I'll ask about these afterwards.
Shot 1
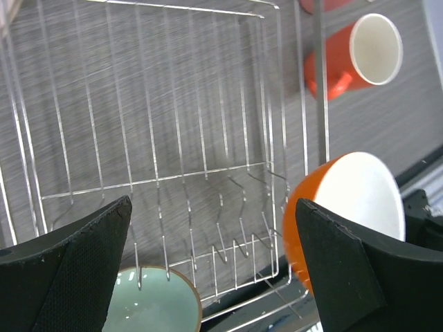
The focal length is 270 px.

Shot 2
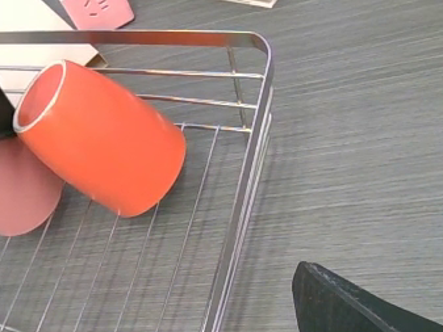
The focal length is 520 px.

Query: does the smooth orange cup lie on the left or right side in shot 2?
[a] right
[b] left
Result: [b] left
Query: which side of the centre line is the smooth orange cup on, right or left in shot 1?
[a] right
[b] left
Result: [a] right
